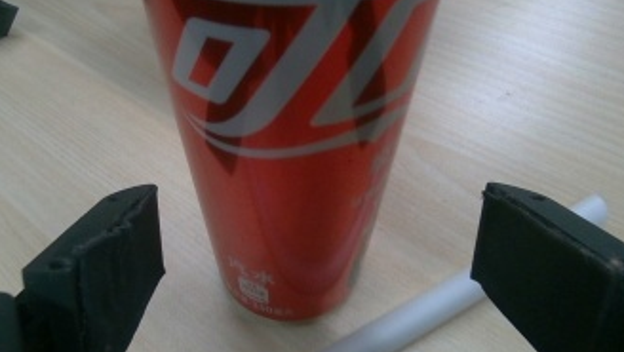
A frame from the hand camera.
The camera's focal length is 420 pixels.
Prompt: What distance separates point (67, 132) from the camera?
Response: That's 20.7 centimeters.

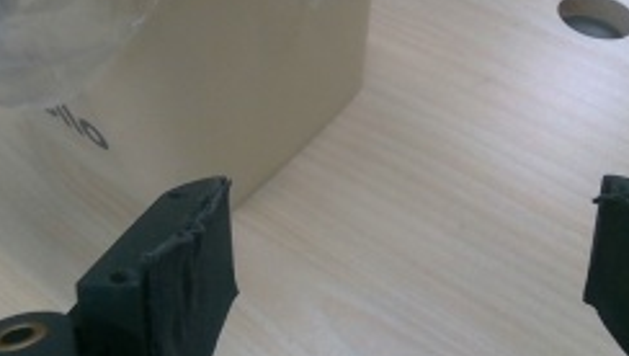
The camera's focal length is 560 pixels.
Prompt: What distance separates point (583, 21) from the camera?
Response: That's 36.2 centimeters.

